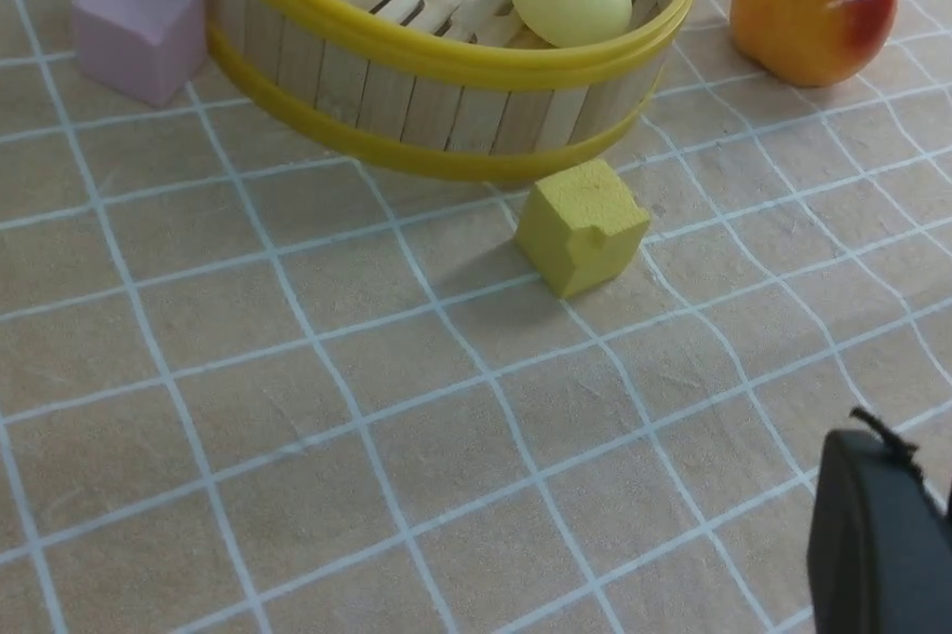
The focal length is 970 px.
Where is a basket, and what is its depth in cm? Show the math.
Position in the image: (420, 84)
Edges: (209, 19), (683, 19)
Size in the image = 683 - 209 = 474 px
Actual size ≈ 19.3 cm
Depth = focal length · actual size / size in the image = 970 · 19.3 / 474 = 39.5 cm
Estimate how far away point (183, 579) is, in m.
0.274
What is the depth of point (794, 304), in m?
0.410
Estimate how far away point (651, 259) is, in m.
0.402
